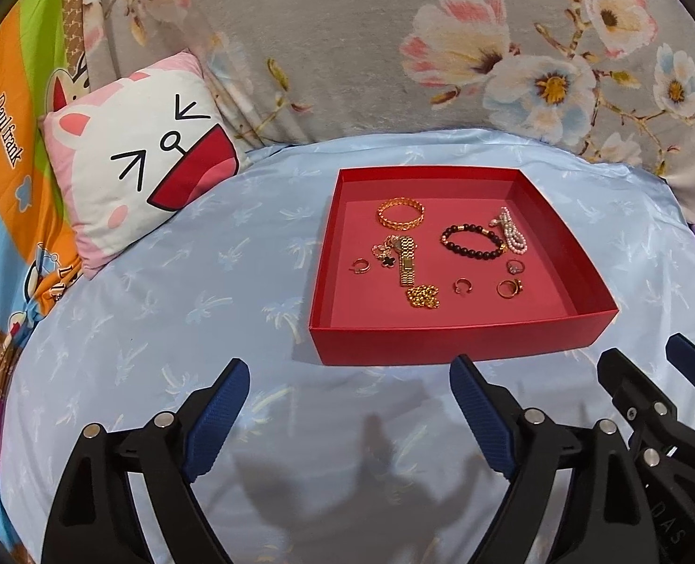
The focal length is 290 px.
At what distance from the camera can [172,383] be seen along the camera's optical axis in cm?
20.7

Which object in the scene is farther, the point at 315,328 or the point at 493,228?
the point at 493,228

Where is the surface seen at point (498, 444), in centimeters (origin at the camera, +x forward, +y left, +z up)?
(6.2, -4.2, -4.5)

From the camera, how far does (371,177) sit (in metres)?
0.348

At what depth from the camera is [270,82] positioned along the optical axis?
42.3 cm

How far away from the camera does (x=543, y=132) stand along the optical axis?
38.8cm

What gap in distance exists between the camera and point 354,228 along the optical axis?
13.01 inches

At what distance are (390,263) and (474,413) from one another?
8.22 inches

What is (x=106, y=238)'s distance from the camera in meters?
0.336

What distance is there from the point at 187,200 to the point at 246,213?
0.134m

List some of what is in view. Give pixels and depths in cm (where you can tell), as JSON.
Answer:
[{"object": "fuzzy grey floral blanket", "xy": [347, 55], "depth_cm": 36.4}, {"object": "black clover charm", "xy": [389, 261], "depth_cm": 28.2}, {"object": "glossy blue sheet", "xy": [159, 312], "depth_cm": 27.0}, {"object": "bunched pearl strand", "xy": [513, 233]}]

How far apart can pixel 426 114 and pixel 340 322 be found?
0.409 meters

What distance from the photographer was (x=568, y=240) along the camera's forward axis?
22.3cm

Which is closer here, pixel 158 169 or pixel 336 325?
pixel 336 325

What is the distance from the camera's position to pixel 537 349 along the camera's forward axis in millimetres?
187

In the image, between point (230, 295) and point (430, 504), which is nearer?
point (430, 504)

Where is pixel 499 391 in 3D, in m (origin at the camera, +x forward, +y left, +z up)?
(0.077, -0.048, -0.035)

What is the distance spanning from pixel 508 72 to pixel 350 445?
537 millimetres
